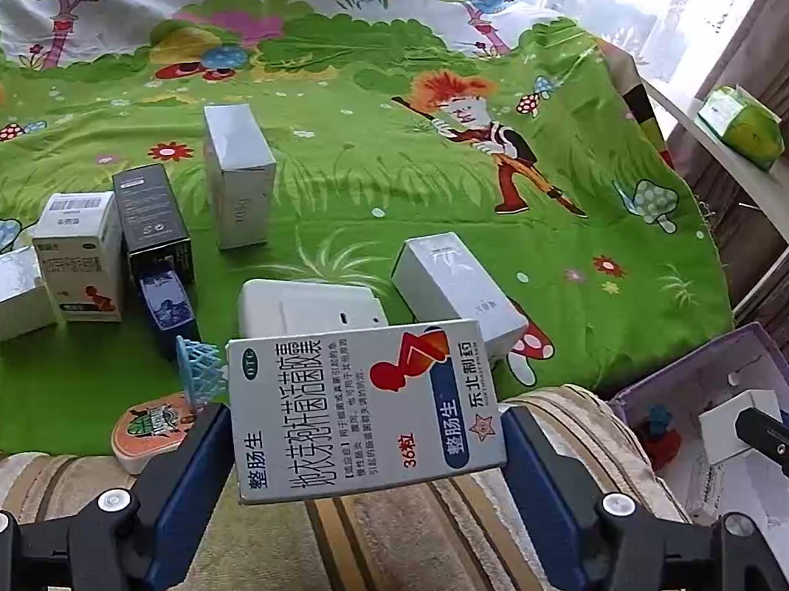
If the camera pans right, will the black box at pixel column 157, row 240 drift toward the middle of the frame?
No

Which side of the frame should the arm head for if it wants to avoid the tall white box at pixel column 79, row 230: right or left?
Right

